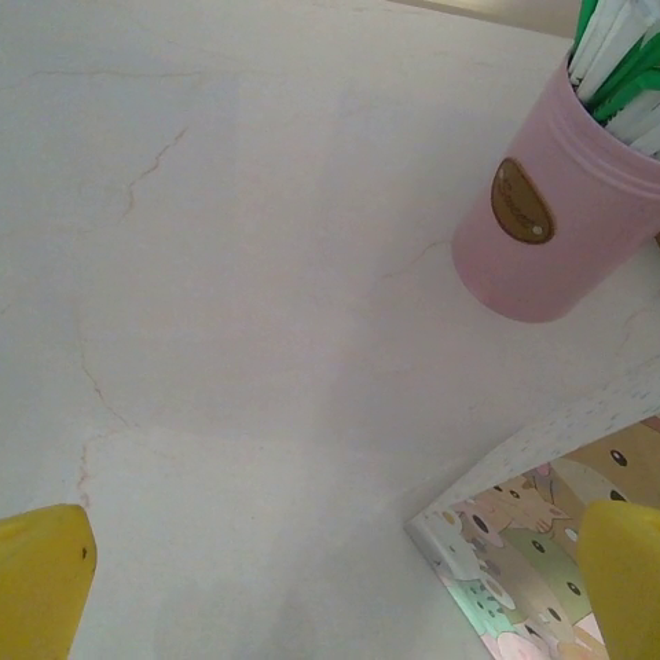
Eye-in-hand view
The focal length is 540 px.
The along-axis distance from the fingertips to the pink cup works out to 221 millimetres.
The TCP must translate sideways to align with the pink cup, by 128 millimetres to the right.
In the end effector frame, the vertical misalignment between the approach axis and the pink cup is 8 millimetres up.
